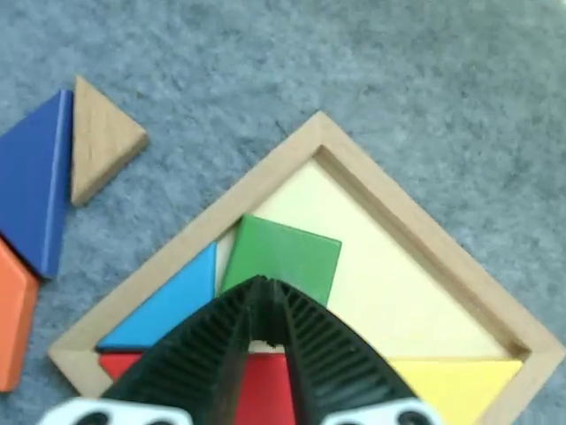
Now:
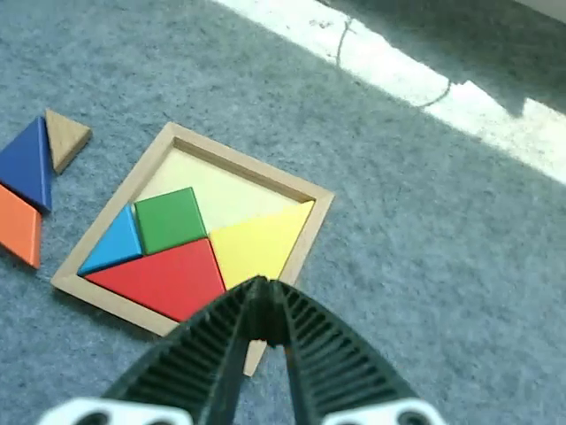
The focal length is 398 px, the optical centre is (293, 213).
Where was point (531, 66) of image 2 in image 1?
out of view
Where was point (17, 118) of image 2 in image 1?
[30, 77]
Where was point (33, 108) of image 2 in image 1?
[59, 64]
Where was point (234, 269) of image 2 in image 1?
out of view
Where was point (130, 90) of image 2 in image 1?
[227, 63]
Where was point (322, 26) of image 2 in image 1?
out of view
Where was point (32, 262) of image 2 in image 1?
[1, 388]
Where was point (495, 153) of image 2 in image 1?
out of view
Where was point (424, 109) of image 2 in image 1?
out of view
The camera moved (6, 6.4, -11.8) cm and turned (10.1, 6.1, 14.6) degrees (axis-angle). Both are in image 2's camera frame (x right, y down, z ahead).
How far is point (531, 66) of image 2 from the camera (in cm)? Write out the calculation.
Match in image 1: out of view, so can't triangulate
Estimated depth: about 33.4 cm
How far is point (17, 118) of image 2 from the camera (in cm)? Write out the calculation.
Match in image 1: (30, 77)
Lens distortion: small
With the camera's turn undone = (30, 77) rotated by (-10.1, -6.1, -14.6) degrees = (-45, 222)
Disparity in y = 222 - 118 = 104 px
Pixels from centre = 222 - 213 = 9 px
Depth = (focal length * move down - pixels from centre * move ahead) / disparity = (398 * 6.4 - 9 * (-11.8)) / 104 = (2547.2 - (-106.2)) / 104 = 2653.4 / 104 = 25.5 cm
